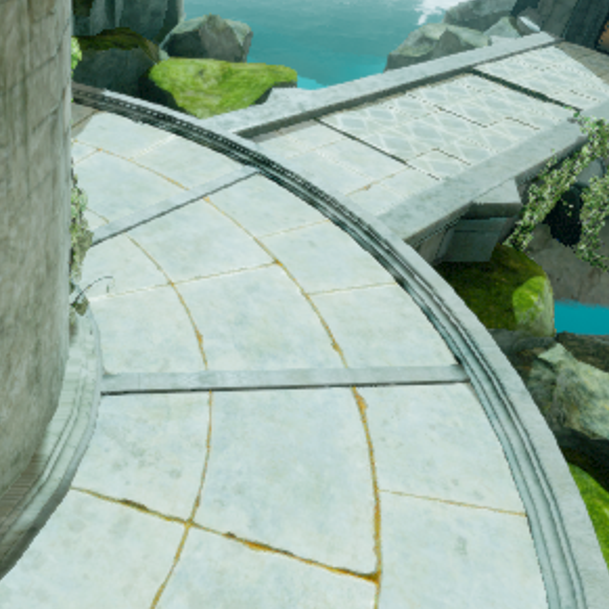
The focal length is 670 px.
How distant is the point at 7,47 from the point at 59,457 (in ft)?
10.8

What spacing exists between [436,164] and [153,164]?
16.1ft

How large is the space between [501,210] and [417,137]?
2.71 m

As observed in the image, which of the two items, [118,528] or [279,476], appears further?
[279,476]

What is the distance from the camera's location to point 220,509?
5.32m

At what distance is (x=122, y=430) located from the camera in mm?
5688

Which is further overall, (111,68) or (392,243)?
(111,68)

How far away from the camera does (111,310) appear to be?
22.4ft

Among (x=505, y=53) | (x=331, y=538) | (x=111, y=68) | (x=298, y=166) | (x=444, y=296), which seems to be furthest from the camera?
(x=505, y=53)

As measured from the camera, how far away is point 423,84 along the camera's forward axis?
584 inches

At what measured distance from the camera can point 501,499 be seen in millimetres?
6049

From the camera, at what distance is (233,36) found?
15808 mm

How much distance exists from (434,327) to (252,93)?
7537 millimetres

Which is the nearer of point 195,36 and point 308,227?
point 308,227

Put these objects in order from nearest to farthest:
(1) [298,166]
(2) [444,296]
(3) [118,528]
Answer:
(3) [118,528] → (2) [444,296] → (1) [298,166]

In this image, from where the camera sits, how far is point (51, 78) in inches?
147

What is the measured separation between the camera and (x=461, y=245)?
10904 mm

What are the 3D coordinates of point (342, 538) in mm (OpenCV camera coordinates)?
(259, 1782, 5376)

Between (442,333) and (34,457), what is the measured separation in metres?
4.50

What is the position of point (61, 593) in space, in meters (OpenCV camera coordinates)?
(-1.65, 1.93, 4.53)

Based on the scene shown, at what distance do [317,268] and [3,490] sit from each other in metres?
4.56

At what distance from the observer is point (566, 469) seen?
6.22 m

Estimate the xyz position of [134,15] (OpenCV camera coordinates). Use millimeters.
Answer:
(-3930, -6686, 14657)
